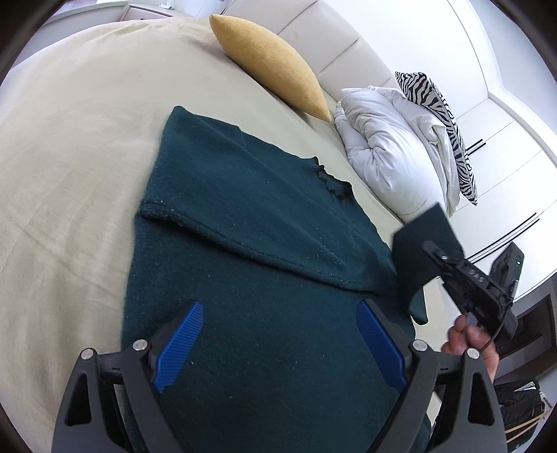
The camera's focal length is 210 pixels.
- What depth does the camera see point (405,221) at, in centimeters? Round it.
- About 68 centimeters.
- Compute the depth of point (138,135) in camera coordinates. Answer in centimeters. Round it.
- Estimated at 13 centimeters.
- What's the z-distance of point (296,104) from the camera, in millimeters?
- The camera is 459 millimeters from point (296,104).
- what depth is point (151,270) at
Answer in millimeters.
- Point (151,270) sits about 102 millimeters away.
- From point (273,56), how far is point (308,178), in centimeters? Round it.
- Looks like 33 centimeters.
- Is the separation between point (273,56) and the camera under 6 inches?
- Nope
